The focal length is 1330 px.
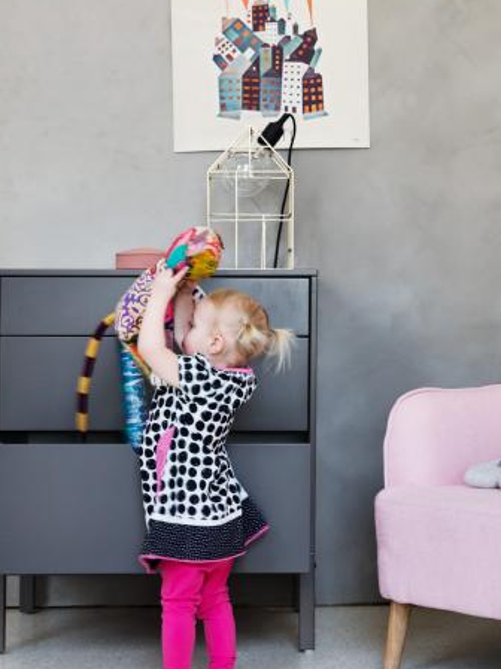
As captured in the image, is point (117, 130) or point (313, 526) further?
point (117, 130)

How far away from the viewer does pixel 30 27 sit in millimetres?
3355

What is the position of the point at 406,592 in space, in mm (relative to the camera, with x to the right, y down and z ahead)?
(311, 516, 2638)

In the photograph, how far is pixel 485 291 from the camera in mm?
3417

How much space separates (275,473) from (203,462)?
241mm

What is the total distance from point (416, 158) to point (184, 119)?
60 cm

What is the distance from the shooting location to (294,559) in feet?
9.11

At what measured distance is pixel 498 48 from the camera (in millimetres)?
3404

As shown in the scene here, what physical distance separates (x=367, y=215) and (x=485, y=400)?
707 mm

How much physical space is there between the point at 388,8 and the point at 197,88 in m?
0.53

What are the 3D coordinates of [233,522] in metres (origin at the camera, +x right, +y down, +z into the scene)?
(-0.03, 0.37, 2.61)

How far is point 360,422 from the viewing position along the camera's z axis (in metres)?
3.42

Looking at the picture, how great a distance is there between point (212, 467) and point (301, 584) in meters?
0.45

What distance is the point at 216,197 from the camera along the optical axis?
337 cm

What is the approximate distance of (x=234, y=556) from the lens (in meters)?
2.61

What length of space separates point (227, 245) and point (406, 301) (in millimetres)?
486

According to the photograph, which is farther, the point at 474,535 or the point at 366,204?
the point at 366,204

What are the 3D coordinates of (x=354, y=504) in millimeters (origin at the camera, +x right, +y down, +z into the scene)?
(267, 437, 3402)

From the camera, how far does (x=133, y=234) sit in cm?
337

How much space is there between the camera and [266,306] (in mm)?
2948
